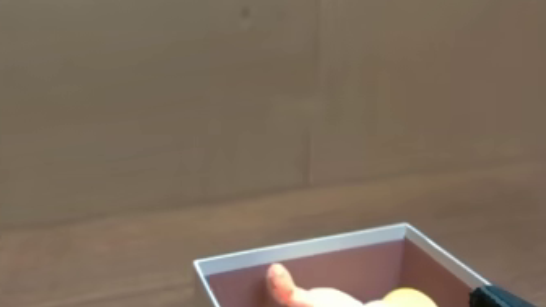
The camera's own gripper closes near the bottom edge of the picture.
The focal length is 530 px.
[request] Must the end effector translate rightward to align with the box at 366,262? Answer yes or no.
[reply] Yes
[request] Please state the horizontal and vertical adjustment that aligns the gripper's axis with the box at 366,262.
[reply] Right 13.1 cm, then down 23.4 cm
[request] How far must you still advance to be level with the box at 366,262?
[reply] 27.6 cm
